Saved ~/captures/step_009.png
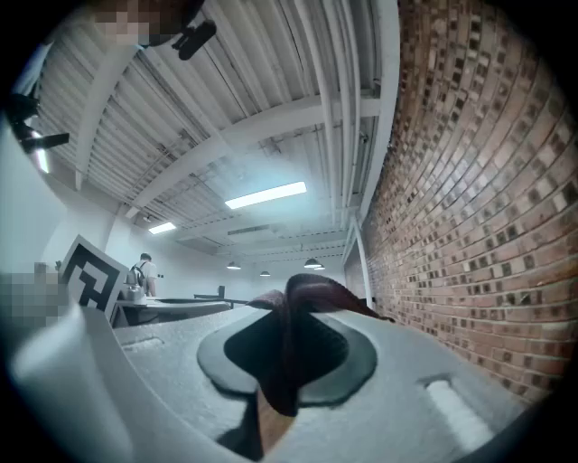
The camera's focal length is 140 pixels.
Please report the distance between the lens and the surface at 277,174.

roughly 2.19 m

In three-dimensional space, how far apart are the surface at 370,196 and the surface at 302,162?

roughly 1.17 m

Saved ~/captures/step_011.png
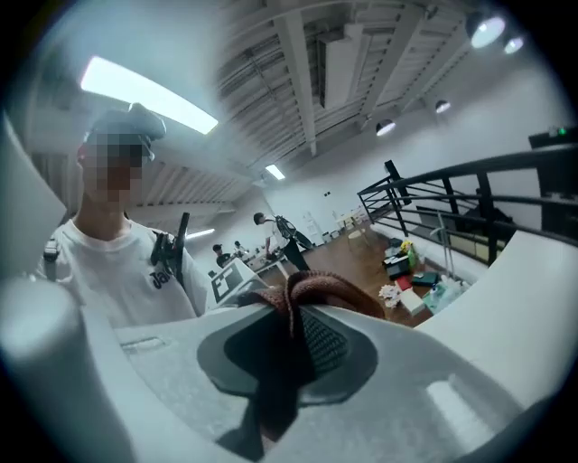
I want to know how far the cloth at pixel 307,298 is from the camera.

roughly 0.10 m

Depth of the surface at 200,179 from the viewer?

roughly 2.61 m

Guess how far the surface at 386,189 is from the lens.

roughly 1.69 m

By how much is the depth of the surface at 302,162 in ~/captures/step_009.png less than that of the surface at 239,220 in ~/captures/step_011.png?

3.20 m

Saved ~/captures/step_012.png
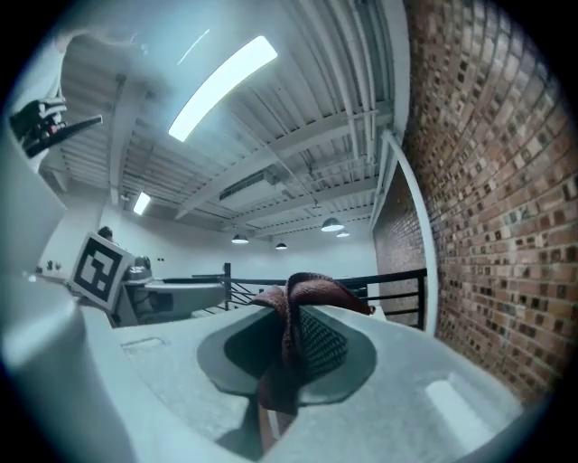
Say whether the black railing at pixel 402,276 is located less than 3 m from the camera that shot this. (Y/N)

Y

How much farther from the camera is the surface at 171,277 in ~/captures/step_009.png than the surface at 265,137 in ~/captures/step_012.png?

1.81 m

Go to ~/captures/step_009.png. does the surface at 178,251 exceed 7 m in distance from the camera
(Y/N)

N

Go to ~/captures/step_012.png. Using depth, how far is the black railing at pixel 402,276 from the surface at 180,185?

roughly 4.29 m

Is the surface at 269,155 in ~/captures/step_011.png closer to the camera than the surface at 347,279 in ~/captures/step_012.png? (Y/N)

N

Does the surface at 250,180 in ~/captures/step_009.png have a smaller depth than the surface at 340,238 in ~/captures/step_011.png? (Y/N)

Y

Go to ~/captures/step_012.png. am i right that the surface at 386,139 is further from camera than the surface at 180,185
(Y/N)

N

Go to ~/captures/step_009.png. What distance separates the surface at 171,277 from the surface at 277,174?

roughly 4.72 m

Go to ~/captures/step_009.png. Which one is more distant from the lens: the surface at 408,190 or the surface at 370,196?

the surface at 370,196

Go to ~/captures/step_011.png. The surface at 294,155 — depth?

roughly 4.05 m

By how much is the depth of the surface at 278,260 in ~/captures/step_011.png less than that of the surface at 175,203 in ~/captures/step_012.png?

0.69 m

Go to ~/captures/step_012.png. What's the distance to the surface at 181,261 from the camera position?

roughly 3.66 m

